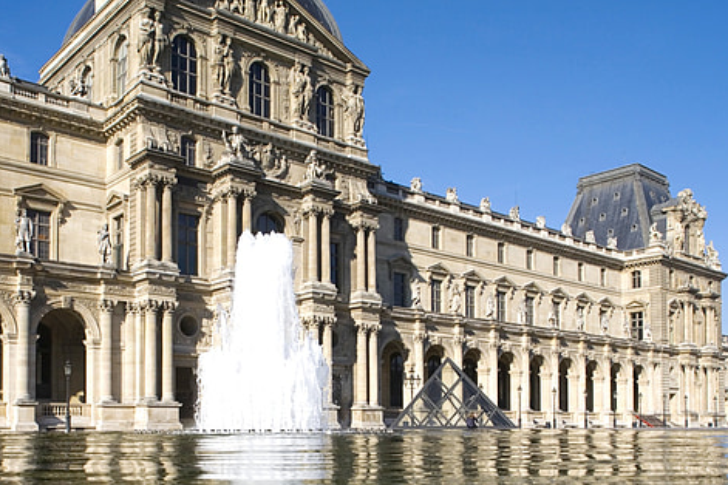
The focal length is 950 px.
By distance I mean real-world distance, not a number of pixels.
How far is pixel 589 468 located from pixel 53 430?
29315mm

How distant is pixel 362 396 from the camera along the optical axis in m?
50.6

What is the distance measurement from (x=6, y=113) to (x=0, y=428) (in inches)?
567

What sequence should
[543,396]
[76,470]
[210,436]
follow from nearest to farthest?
[76,470]
[210,436]
[543,396]

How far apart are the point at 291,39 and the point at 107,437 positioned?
2777 cm

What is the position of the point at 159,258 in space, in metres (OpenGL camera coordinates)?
(-9.18, -0.73, -42.57)

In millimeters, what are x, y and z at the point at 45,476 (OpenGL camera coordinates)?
(-3822, -2811, -11365)

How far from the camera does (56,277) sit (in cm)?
3957

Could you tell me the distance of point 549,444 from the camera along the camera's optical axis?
2555 cm

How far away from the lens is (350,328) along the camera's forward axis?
170 ft

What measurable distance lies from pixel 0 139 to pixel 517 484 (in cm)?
3672

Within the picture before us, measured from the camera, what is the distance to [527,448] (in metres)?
21.8

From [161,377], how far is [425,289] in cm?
2493

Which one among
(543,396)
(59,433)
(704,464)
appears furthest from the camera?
(543,396)

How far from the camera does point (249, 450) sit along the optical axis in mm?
19567

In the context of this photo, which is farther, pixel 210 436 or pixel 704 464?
pixel 210 436

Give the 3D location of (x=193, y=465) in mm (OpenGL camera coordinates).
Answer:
(-2478, -3250, -13897)

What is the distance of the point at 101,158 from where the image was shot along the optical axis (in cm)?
4571

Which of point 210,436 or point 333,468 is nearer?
point 333,468

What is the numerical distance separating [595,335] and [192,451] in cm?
6023

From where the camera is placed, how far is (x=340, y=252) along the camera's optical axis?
52.7 m

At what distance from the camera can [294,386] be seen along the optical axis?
138 ft

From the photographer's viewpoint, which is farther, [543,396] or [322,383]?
[543,396]
